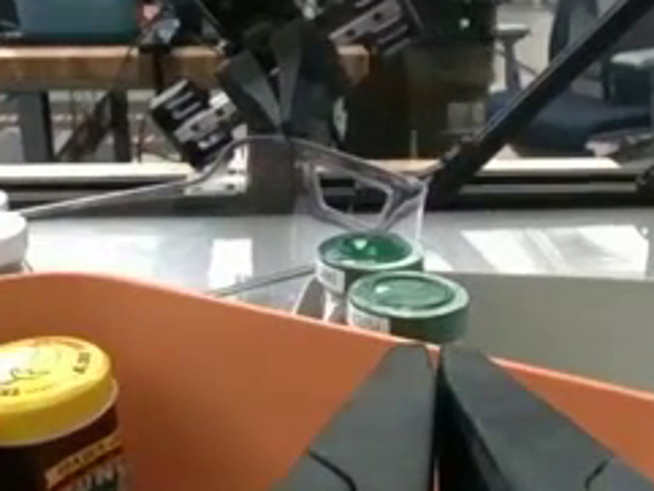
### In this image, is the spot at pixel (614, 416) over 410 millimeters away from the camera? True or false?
false

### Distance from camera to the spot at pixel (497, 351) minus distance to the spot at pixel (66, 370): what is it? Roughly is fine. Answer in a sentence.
The depth offset of the spot at pixel (497, 351) relative to the spot at pixel (66, 370) is 149 millimeters.

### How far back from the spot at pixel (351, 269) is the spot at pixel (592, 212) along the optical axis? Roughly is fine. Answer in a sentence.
The spot at pixel (592, 212) sits deeper in the scene than the spot at pixel (351, 269), by 430 millimeters.

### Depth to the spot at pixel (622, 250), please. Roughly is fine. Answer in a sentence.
The range from the camera to the spot at pixel (622, 250) is 692 millimeters.

